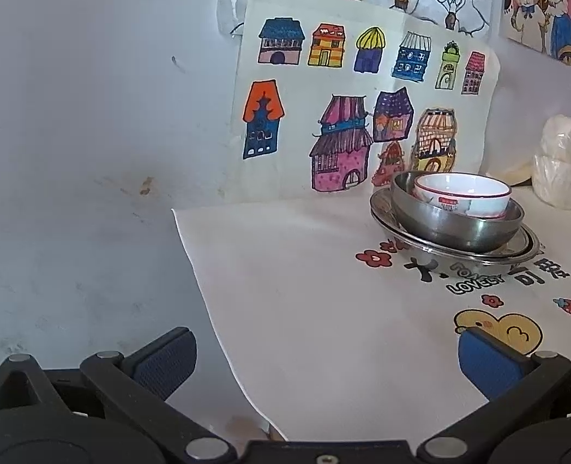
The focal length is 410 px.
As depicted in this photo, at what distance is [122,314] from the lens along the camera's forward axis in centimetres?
42.9

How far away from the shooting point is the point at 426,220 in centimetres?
31.2

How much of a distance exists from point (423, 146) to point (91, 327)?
462 mm

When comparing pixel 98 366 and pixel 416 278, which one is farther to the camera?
pixel 416 278

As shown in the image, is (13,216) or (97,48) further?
(13,216)

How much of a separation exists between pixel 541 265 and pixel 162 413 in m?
0.40

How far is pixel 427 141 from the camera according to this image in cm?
50.0

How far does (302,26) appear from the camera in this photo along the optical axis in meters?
0.38

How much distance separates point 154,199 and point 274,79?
6.64 inches

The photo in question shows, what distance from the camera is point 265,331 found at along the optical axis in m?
0.25

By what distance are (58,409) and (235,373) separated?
15.8cm

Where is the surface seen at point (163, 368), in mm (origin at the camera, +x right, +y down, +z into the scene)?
(-38, 42, 118)

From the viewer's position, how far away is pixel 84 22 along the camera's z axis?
297 mm

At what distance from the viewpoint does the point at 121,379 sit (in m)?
0.09

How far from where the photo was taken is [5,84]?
0.946 ft

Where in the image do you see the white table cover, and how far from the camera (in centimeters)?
[323, 305], 28.0 centimeters

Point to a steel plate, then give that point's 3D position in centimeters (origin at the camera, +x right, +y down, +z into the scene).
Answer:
[520, 247], at (20.8, 1.4, 32.2)

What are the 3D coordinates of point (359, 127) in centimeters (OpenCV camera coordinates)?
(8.3, -12.0, 45.4)

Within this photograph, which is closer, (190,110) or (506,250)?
(506,250)

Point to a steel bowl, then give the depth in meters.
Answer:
[457,226], 0.303 meters
